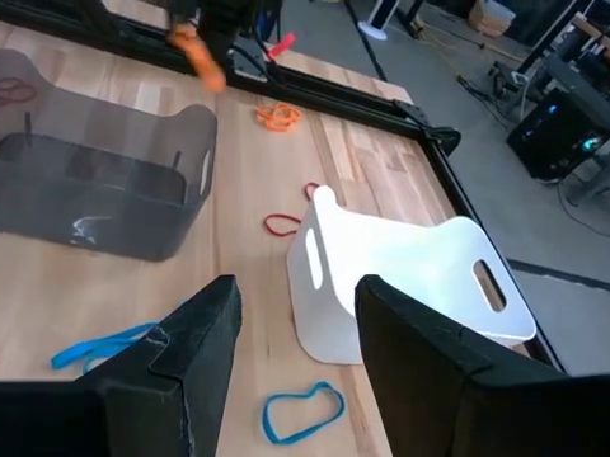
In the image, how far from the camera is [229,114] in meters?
0.537

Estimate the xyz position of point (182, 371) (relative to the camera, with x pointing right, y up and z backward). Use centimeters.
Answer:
(-1.8, -2.1, -5.9)

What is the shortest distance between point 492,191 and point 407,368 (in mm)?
2972

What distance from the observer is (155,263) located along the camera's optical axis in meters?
0.345

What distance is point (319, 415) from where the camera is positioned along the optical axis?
0.320 metres

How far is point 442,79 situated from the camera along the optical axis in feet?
12.846

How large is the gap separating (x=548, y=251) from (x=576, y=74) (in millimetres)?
1786

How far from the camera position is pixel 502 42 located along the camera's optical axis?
510.5 centimetres

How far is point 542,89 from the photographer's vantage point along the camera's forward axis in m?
3.853

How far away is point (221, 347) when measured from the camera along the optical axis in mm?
82

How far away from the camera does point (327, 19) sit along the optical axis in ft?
12.298

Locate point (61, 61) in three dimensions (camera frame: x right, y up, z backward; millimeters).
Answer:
(-292, 201, -469)

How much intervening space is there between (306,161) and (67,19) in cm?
35.6

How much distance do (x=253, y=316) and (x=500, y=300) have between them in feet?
0.804

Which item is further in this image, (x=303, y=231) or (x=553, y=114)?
(x=553, y=114)

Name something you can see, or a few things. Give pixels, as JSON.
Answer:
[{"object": "blue band", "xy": [303, 409]}]

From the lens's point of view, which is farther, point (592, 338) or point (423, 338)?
point (592, 338)

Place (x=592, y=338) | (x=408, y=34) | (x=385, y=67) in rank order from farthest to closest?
(x=408, y=34) → (x=385, y=67) → (x=592, y=338)
